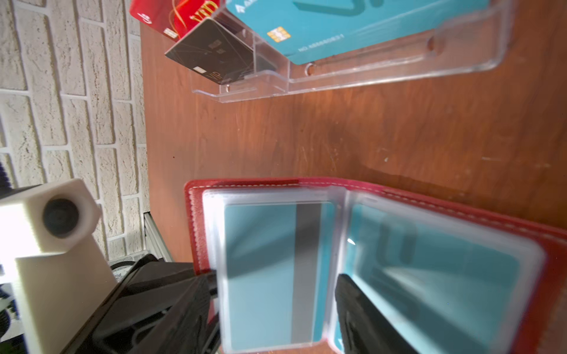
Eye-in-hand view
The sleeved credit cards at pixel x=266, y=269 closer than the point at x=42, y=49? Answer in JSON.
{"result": true}

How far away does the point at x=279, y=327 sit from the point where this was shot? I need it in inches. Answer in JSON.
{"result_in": 4.2}

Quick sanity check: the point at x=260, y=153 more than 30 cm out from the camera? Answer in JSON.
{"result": false}

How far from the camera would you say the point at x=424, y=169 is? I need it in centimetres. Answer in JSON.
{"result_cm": 8.7}

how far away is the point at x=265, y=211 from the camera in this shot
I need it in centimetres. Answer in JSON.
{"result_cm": 9.3}

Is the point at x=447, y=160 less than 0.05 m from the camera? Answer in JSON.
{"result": false}

